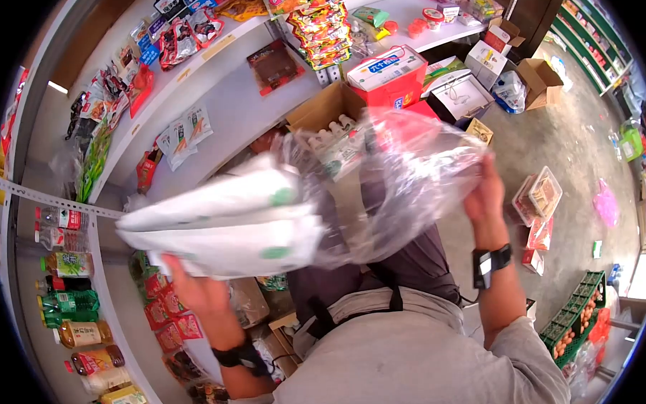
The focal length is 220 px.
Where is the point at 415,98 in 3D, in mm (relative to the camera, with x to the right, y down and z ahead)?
(376, -425, 777)

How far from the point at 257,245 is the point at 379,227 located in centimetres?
27.3

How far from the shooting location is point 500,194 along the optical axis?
11.68 inches

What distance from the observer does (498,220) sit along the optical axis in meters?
0.288

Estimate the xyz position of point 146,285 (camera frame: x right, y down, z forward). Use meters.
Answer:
(-0.816, 0.379, 0.713)

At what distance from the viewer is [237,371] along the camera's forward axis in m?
0.268

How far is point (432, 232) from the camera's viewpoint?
419 millimetres

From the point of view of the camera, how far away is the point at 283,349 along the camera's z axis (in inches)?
28.25

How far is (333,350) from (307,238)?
186 millimetres

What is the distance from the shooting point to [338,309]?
420 mm

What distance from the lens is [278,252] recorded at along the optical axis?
0.222 m

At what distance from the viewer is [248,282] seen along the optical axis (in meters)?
0.858

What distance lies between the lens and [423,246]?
0.417 m

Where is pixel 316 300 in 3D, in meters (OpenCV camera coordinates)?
(-0.014, 0.212, 0.443)
